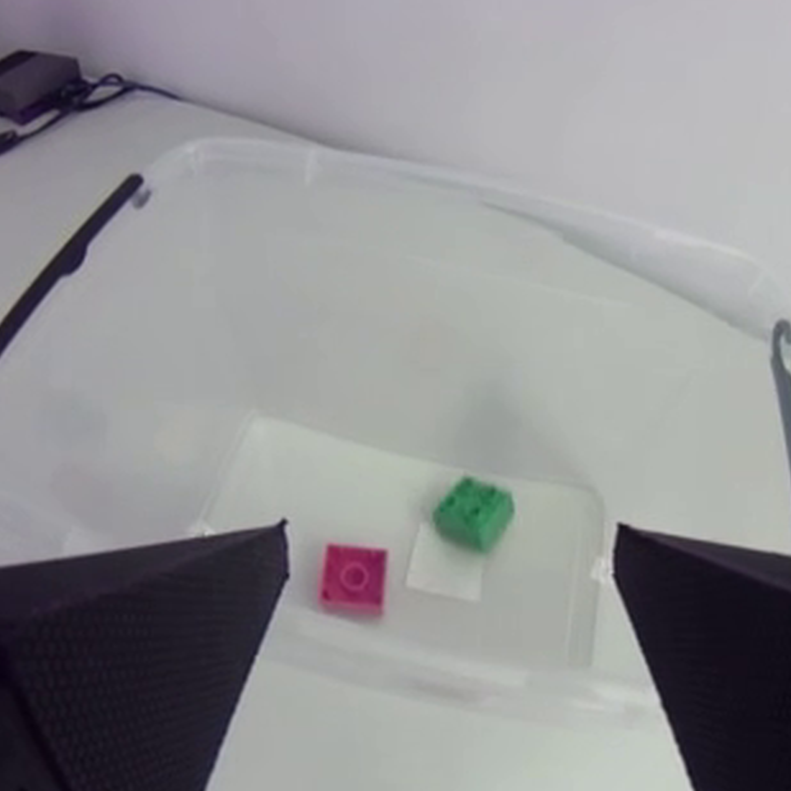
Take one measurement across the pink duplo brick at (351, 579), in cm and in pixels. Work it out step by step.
Actual size ≈ 3.3 cm
Edges: (321, 576), (385, 583)
Size in pixels = √((385 − 321)² + (583 − 576)²) = 64 px
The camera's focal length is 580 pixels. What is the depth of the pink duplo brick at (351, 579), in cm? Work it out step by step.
Distance from the camera = focal length × actual size ÷ size in pixels = 580 × 3.3 ÷ 64 = 29.9 cm
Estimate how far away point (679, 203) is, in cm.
43.2
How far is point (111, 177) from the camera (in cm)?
50.5
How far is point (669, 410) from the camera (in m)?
0.282
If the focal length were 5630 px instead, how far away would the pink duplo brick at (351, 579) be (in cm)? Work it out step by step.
Distance from the camera = focal length × actual size ÷ size in pixels = 5630 × 3.3 ÷ 64 = 290.3 cm
